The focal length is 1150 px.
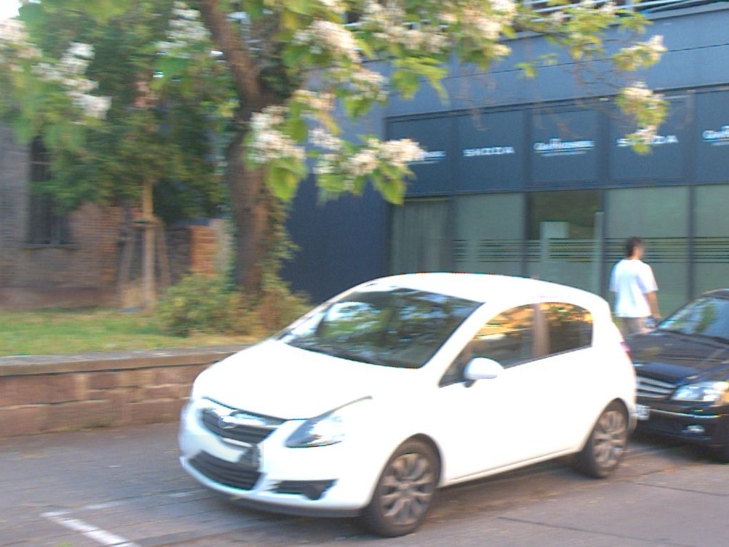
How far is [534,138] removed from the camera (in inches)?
846

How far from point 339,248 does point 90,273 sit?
598cm

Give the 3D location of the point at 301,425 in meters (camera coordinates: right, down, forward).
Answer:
(-0.38, 0.87, 6.98)

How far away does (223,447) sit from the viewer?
7208 mm

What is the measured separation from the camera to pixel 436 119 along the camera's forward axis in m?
23.2

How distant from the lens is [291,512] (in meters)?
6.92

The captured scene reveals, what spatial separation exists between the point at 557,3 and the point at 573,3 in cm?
20

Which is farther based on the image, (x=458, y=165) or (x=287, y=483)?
(x=458, y=165)

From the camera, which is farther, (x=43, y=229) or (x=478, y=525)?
(x=43, y=229)

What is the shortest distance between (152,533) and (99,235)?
68.2 ft

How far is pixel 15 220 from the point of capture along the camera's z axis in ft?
83.5

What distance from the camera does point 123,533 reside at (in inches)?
267

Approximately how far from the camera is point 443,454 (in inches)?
296

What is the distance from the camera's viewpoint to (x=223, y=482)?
282 inches

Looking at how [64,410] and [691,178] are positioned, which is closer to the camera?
[64,410]

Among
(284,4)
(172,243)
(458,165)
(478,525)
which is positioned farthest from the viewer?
(172,243)

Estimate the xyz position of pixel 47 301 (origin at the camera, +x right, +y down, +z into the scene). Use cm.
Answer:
(-695, 58, 2599)

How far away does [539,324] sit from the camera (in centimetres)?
837

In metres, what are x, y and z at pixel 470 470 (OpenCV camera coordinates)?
(0.71, 1.26, 7.68)

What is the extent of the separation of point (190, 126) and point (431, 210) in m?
6.16

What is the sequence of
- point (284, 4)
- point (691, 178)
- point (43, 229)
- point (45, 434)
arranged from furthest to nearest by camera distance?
point (43, 229)
point (691, 178)
point (45, 434)
point (284, 4)

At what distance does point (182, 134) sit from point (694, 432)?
626 inches

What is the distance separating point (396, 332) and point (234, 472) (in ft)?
5.33
